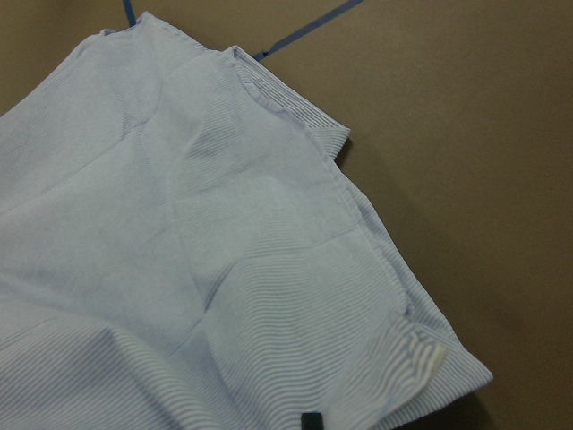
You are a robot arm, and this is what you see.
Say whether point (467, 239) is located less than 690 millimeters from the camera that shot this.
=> Yes
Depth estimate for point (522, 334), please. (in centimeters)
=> 26 centimeters
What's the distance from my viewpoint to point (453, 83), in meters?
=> 0.33 meters
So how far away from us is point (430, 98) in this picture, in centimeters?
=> 33 centimeters
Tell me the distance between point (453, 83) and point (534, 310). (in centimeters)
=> 18 centimeters
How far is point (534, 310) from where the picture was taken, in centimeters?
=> 26 centimeters
